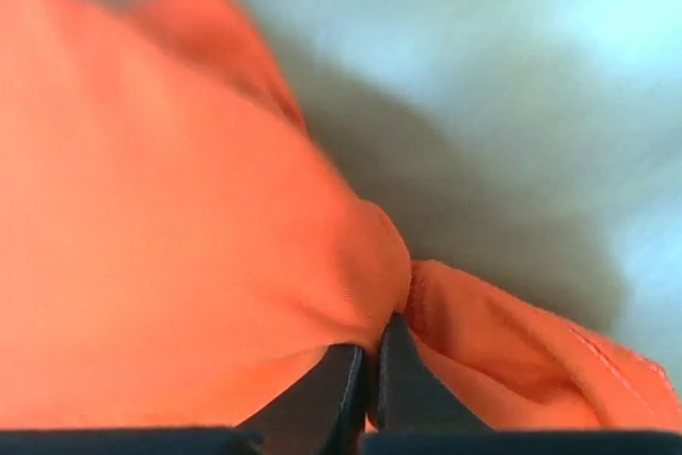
The orange t-shirt located at (111, 232) is on the left or the right of the end effector? Left
How far is it, along the gripper's heading, from the fingertips to the orange t-shirt located at (111, 232)? Approx. 6.4 cm
